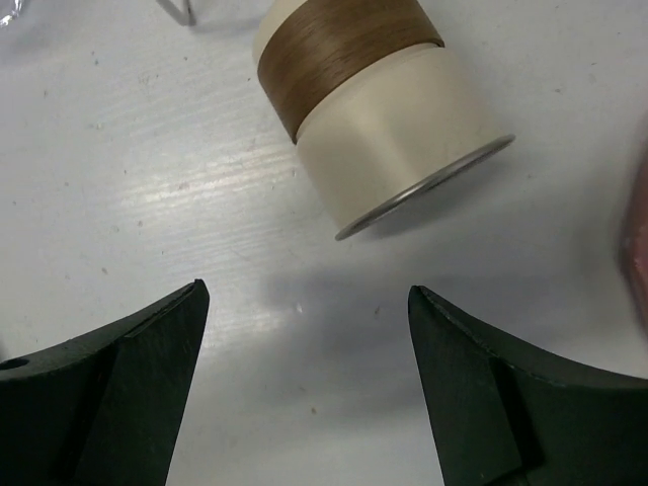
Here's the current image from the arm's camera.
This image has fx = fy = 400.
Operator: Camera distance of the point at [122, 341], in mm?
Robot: 90
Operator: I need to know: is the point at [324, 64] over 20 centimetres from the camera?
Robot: No.
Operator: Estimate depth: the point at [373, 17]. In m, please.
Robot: 0.127
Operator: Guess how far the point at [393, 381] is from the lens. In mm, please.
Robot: 208
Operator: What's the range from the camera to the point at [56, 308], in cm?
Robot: 22.0
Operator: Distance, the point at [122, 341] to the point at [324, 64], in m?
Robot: 0.103
